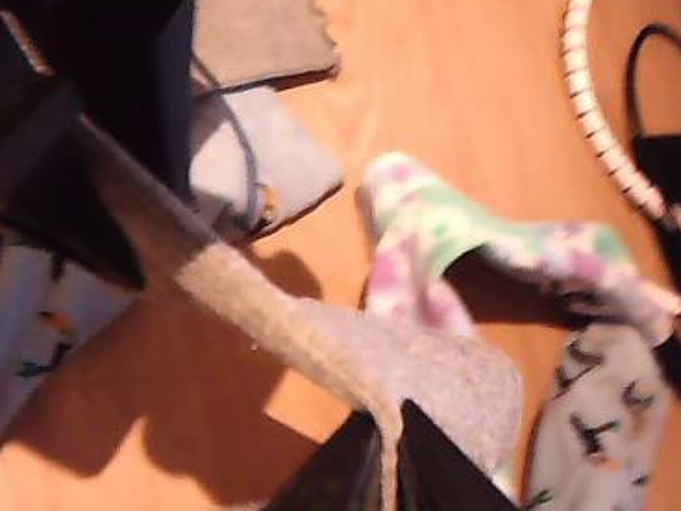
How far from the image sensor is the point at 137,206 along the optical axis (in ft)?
0.530

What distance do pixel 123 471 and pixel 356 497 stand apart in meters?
0.215

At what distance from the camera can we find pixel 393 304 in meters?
0.322

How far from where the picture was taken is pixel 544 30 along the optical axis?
0.450m

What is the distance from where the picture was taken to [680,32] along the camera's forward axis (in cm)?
50.1

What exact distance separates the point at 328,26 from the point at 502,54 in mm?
100

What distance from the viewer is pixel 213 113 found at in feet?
1.097

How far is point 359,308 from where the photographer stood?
351mm

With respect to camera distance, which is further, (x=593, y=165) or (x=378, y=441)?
(x=593, y=165)

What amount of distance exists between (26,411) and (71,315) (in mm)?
35

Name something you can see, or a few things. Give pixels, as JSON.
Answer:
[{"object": "white coiled cord", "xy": [583, 80]}]

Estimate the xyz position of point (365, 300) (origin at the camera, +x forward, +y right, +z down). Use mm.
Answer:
(352, 11, 19)

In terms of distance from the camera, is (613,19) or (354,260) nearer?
(354,260)

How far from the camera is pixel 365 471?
105 mm

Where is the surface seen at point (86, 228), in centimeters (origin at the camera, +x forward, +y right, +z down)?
(16.7, -5.0, -0.5)

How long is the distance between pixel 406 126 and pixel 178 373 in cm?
15.8

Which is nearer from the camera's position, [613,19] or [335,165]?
[335,165]

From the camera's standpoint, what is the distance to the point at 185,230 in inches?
6.01
